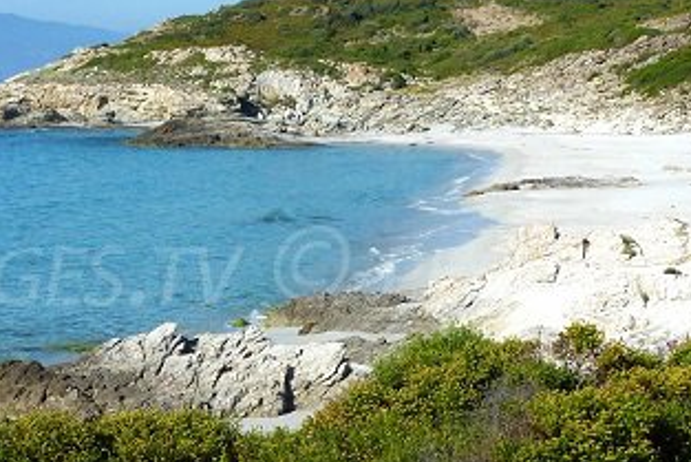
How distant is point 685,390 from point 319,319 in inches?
498

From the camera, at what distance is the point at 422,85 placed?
7850 cm

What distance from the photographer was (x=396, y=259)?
28.5 meters

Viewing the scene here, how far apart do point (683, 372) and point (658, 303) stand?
7065 mm

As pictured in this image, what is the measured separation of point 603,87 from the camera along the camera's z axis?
63921mm

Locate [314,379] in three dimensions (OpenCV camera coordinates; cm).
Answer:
(-43, 206, 1590)

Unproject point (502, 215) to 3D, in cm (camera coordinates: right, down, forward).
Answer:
(454, -44, 3317)

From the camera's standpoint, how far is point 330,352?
53.7 feet

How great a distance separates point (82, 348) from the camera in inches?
858

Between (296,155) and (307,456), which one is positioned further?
(296,155)

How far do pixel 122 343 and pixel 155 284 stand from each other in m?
10.5

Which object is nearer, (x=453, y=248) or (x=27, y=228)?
(x=453, y=248)

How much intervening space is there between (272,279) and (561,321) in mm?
12493

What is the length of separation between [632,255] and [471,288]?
3014 mm

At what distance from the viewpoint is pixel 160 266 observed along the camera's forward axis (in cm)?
3117

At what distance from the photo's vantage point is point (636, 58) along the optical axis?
65405 millimetres

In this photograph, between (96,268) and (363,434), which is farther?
(96,268)

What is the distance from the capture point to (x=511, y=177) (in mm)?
41668

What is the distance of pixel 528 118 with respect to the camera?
6325 cm

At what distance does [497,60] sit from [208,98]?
19.9 m

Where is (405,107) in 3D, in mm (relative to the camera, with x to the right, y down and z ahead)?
(3707, -7631, 71668)

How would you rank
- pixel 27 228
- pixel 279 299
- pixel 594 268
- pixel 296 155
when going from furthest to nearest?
pixel 296 155
pixel 27 228
pixel 279 299
pixel 594 268

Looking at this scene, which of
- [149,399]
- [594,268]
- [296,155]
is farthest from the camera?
[296,155]
